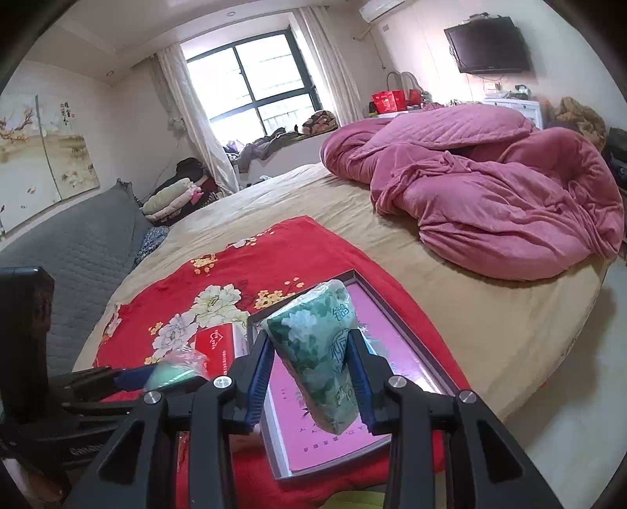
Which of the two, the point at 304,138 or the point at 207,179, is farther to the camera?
the point at 304,138

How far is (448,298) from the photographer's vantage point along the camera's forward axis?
0.353 m

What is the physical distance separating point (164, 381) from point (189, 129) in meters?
2.851

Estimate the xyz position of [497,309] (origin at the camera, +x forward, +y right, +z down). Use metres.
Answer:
(0.296, 0.297, 0.057)

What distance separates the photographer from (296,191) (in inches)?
46.85

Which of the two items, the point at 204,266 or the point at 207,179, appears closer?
the point at 204,266

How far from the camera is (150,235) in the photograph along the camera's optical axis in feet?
4.897

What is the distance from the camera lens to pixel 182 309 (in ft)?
1.938

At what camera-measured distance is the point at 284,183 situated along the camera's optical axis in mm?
1471

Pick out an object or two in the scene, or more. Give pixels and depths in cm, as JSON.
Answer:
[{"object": "green floral tissue pack", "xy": [321, 352], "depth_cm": 10.5}]

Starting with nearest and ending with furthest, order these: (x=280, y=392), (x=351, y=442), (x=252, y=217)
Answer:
1. (x=351, y=442)
2. (x=280, y=392)
3. (x=252, y=217)

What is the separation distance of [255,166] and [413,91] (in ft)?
7.221

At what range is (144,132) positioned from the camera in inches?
77.89

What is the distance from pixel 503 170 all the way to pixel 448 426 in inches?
21.08

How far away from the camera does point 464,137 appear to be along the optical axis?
0.510m

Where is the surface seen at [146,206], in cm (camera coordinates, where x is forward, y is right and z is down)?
(165.8, -141.5, -57.6)

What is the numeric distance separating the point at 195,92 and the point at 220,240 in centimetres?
230.0

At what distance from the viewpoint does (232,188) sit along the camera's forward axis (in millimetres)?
2322
